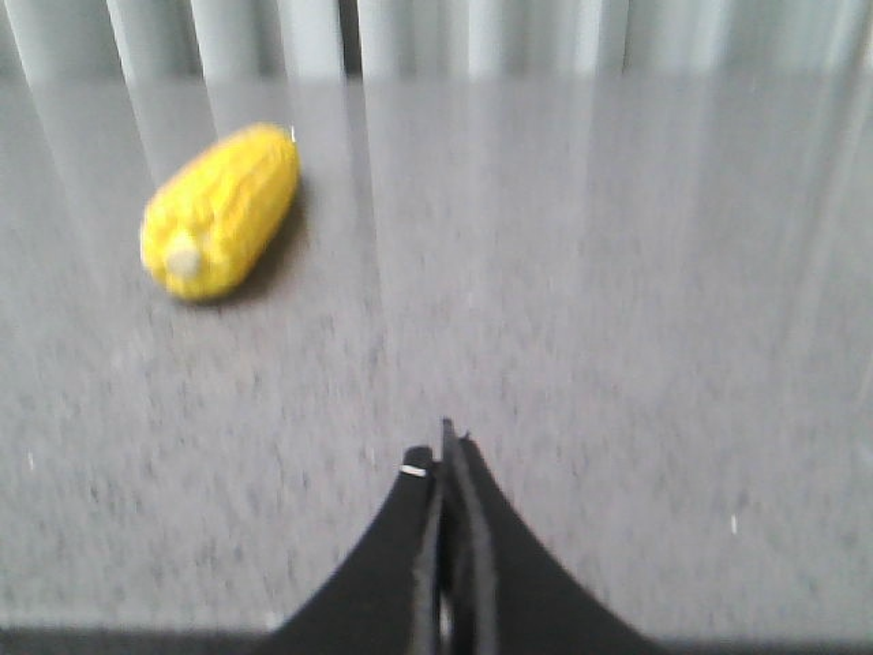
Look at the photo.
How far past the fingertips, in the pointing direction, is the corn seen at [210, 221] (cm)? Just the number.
18.7

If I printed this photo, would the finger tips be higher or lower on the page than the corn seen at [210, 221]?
lower

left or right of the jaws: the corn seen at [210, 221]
left

